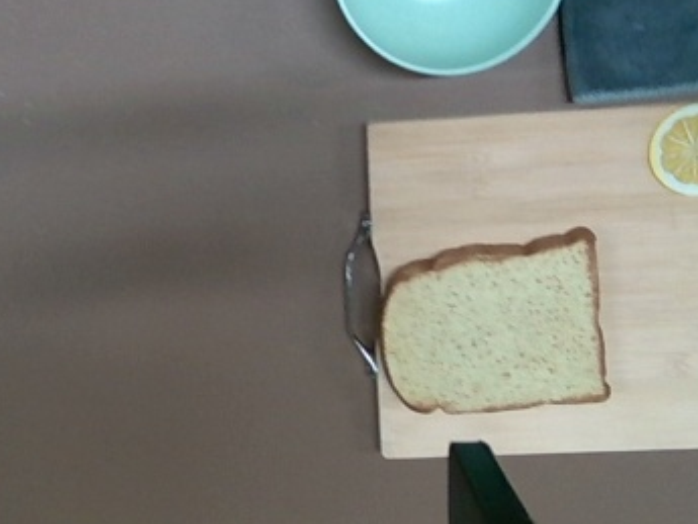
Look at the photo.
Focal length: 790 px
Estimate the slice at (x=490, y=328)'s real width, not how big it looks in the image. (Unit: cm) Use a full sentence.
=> The slice at (x=490, y=328) is approximately 14 cm in width.
